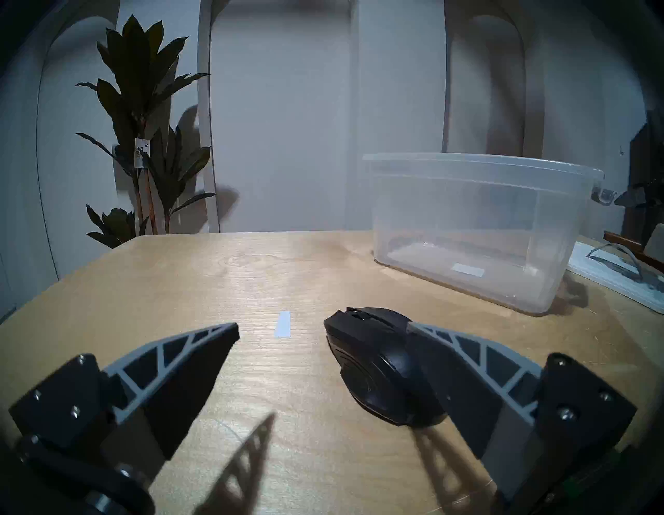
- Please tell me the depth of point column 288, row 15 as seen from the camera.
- 46.6 inches, roughly.
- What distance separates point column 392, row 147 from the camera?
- It's 52.5 inches away.
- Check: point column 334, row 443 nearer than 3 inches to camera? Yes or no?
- no
